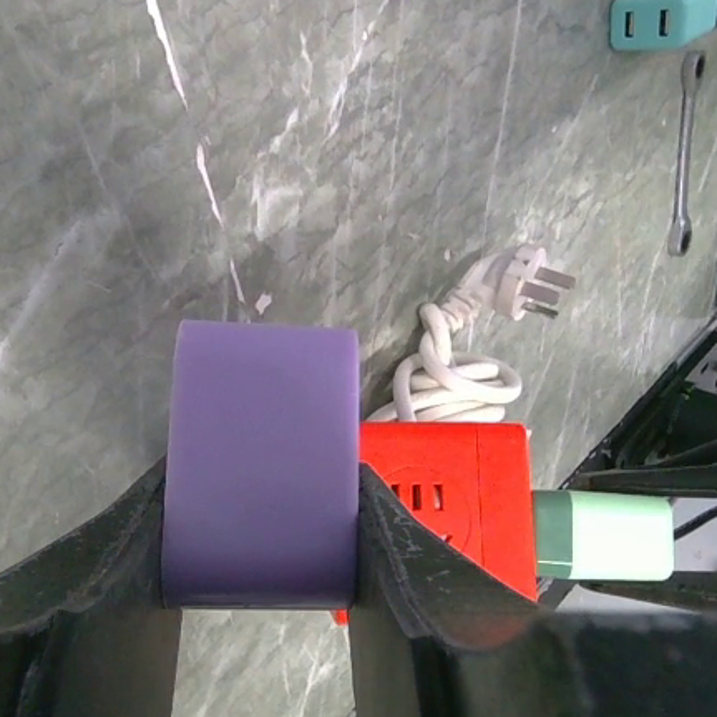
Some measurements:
If a curtain were drawn across the photo starting from the right edge, would the teal plug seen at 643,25 be hidden before the centre is? Yes.
Would a gripper starting at the right edge of the image have less or more risk of hitting the teal plug than one at the left edge? More.
With x increasing to the right across the image, is the x-coordinate of the red adapter greater than that of the purple socket block seen at 261,442? Yes.
Keeping the purple socket block seen at 261,442 visible while masking the red adapter, from which side of the image should a card slide in: right or left? Right.
If the camera faces along -z, as in OpenGL, which would have the smaller z coordinate, the purple socket block seen at 261,442 or the teal plug? The teal plug.
If objects in the photo were listed from top to bottom, which of the teal plug or the red adapter would come earlier? The teal plug.
